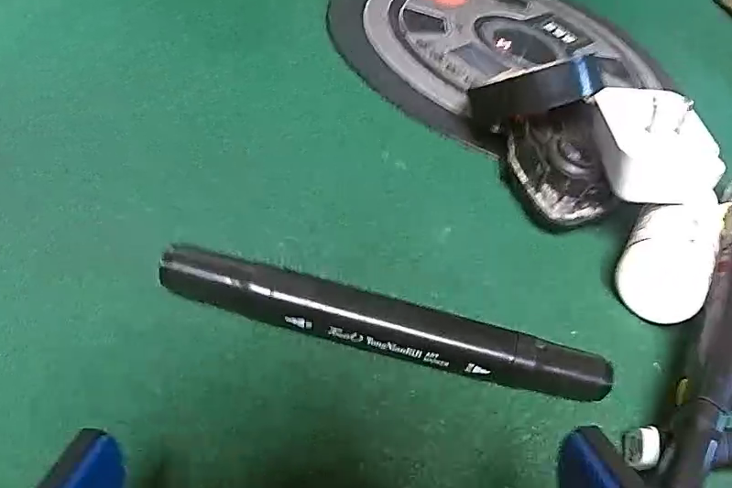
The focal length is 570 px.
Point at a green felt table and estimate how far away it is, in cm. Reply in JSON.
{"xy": [45, 128], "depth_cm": 20.6}
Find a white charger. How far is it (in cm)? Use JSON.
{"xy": [655, 143], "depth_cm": 17.2}
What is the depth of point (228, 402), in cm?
15.2
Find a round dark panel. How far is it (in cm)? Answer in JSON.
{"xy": [457, 29], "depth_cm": 28.9}
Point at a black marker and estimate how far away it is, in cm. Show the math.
Location: (385, 334)
Edge pixels: (378, 353), (393, 298)
Apparent span = √((393 - 378)² + (353 - 298)²) = 57 px
Actual span ≈ 1.7 cm
Depth = focal length · actual span / apparent span = 570 · 1.7 / 57 = 17.0 cm
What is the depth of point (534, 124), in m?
0.20
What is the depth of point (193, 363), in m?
0.16
